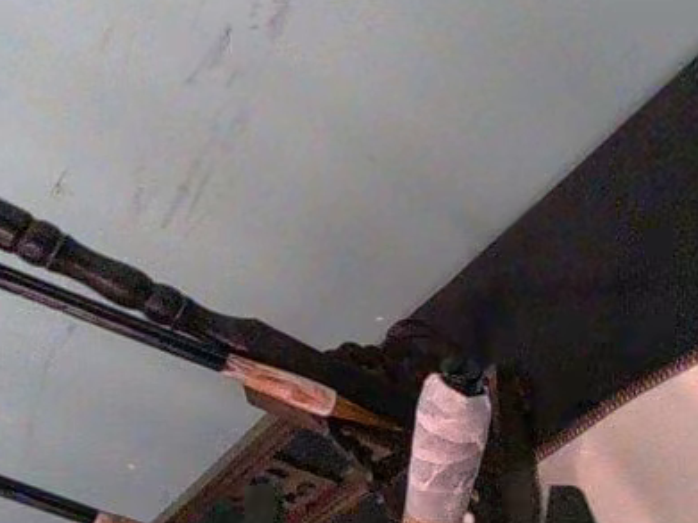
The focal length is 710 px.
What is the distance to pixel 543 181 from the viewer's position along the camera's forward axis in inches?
14.84

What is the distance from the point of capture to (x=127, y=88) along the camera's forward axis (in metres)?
0.359

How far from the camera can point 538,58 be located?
1.083ft

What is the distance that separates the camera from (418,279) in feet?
1.420

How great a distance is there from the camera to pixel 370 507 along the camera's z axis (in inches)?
14.59

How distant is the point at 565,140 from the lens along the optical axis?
0.358 m

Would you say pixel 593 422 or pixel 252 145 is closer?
pixel 593 422

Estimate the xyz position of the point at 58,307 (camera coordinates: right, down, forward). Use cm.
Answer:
(-8.6, 1.4, 21.1)

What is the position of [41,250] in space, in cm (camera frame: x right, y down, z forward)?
(-9.0, -0.3, 21.1)

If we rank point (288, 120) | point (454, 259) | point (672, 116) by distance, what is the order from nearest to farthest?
point (672, 116) → point (288, 120) → point (454, 259)

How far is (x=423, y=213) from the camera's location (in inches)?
15.66

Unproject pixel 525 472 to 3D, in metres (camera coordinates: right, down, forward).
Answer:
(0.070, 0.084, 0.273)

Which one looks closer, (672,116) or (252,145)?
(672,116)

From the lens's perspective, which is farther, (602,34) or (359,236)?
(359,236)

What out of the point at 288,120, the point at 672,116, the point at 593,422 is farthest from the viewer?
the point at 288,120

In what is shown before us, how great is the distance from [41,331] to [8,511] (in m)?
0.302

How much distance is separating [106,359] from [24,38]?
24.7 cm

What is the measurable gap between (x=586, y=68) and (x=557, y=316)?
0.119m

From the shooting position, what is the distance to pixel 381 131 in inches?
14.36

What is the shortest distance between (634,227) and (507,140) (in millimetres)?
91

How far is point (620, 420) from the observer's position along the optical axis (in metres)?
0.250

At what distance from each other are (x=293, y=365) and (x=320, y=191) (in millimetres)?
176

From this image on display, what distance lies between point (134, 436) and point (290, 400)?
400 mm
